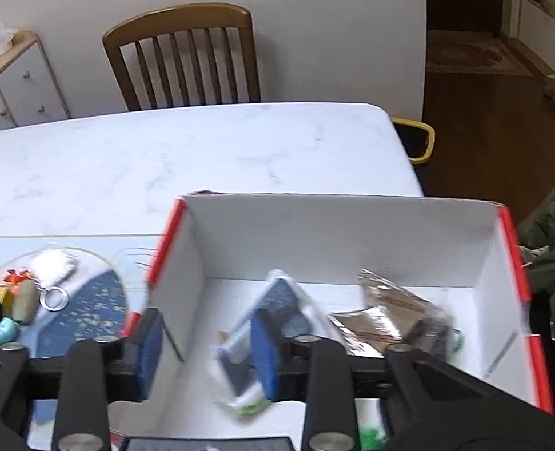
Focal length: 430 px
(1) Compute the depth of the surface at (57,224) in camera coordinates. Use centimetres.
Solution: 51.8 cm from the camera.
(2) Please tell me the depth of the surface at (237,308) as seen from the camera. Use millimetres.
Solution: Maybe 405 mm.
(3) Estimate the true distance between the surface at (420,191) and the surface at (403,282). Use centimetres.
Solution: Close to 15.0 cm.
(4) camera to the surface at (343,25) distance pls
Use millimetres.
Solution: The camera is 1226 mm from the surface at (343,25).
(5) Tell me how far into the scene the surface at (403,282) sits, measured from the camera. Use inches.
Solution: 15.7 in or so.
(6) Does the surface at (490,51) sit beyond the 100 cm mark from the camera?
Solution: Yes.
